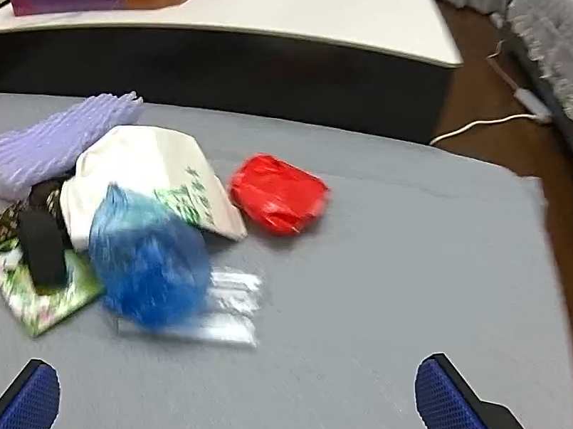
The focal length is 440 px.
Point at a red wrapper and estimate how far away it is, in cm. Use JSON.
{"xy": [278, 196], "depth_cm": 33.1}
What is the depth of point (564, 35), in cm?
85.7
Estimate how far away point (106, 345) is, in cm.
27.5
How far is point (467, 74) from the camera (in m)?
1.217
